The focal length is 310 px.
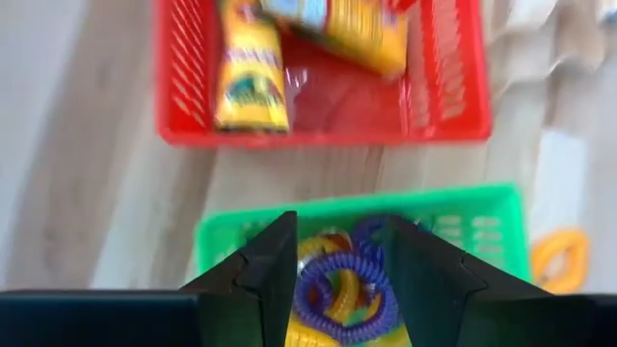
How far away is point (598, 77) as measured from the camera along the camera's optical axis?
249mm

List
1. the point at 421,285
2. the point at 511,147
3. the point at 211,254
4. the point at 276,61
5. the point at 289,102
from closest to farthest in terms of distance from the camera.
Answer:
the point at 421,285
the point at 211,254
the point at 276,61
the point at 289,102
the point at 511,147

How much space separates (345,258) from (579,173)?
0.214 meters

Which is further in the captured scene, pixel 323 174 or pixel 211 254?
pixel 323 174

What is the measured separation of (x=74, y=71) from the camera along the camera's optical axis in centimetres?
16.3

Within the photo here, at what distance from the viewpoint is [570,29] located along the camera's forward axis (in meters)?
0.246

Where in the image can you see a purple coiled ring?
(343, 287)

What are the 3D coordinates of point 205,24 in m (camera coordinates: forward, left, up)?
(0.174, 0.059, 0.085)

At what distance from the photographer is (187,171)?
0.172m

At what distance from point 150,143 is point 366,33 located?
0.134m

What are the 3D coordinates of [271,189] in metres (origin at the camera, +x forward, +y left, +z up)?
(0.182, 0.023, -0.008)

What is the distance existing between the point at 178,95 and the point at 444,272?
0.119 metres

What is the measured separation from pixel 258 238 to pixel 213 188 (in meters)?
0.101

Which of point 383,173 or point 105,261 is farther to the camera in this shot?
point 383,173

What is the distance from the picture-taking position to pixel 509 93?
0.228 m

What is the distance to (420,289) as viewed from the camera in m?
0.077

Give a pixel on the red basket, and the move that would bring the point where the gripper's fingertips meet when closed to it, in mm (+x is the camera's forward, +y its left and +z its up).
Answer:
(445, 106), offset (64, -65, 58)

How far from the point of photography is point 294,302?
0.484 feet

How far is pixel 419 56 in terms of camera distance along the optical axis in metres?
0.192
